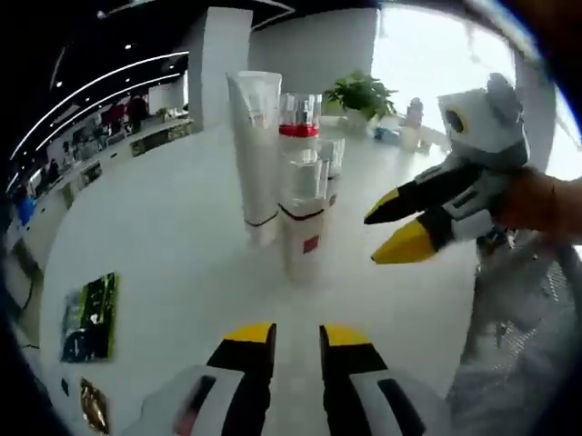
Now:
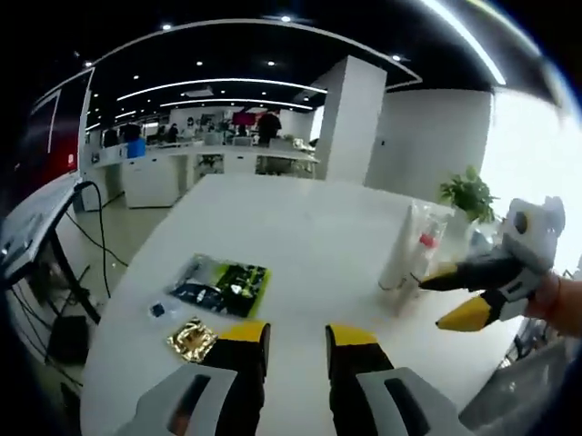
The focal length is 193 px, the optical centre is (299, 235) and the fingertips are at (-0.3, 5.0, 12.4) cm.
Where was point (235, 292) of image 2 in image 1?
[94, 325]
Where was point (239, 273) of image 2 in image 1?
[96, 295]
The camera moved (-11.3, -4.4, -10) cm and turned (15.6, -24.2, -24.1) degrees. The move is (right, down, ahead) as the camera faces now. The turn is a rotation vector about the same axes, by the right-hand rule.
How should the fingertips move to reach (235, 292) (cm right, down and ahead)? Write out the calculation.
Match in image 1: (94, 325)
Lens distortion: too large to triangulate
Estimated depth ~ 28.6 cm
Right of the camera ~ -10.3 cm
Down from the camera ~ 9.2 cm
Offset = (right, down, depth) - fingertips = (-10.3, 9.2, 28.6) - (-0.3, 5.0, 12.4) = (-10.0, 4.2, 16.2) cm
Between the fingers? no
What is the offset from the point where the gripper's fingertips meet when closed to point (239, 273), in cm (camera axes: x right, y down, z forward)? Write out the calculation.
Match in image 1: (96, 295)
Lens distortion: too large to triangulate
Estimated depth ~ 32.6 cm
Right of the camera ~ -10.6 cm
Down from the camera ~ 6.8 cm
Offset = (right, down, depth) - fingertips = (-10.6, 6.8, 32.6) - (-0.3, 5.0, 12.4) = (-10.3, 1.8, 20.2) cm
Between the fingers? no
